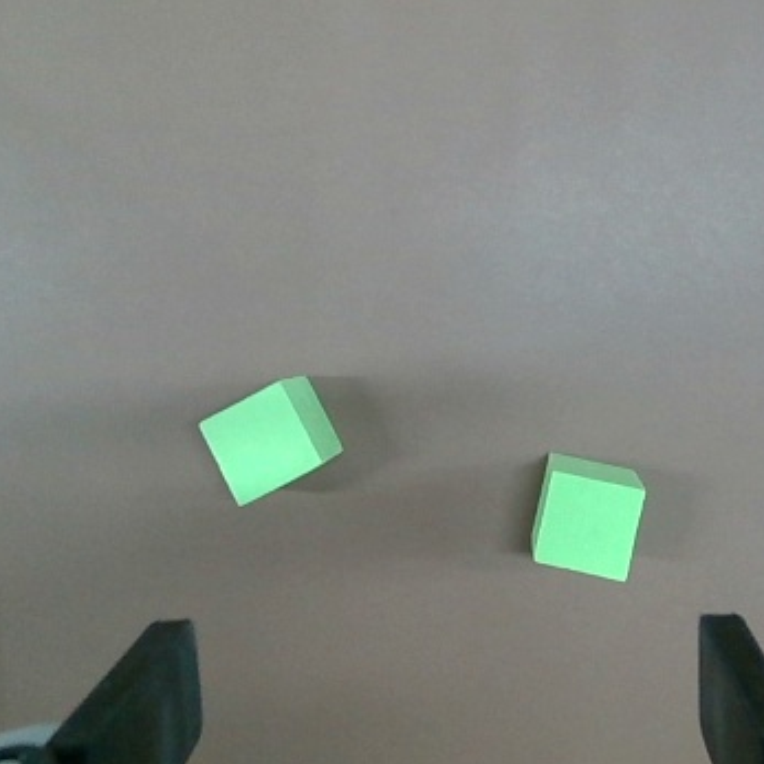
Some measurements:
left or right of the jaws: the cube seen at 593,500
right
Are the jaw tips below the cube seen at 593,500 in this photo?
yes
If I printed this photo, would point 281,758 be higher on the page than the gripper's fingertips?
no
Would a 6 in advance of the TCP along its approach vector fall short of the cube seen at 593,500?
yes
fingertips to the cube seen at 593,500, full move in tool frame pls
right by 2.7 in; down by 3.8 in; forward by 14.3 in
